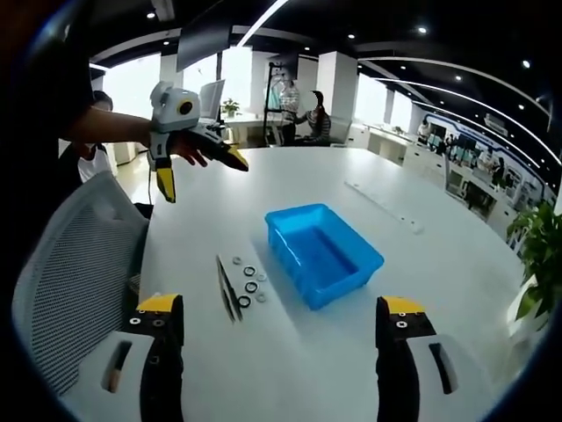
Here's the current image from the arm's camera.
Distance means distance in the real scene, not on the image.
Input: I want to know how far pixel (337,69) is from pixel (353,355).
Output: 187.1 inches.
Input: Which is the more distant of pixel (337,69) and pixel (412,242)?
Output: Pixel (337,69).
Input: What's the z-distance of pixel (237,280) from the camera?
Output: 9.9 inches.
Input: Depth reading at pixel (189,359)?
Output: 5.6 inches.
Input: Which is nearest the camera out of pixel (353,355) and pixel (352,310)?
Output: Pixel (353,355).
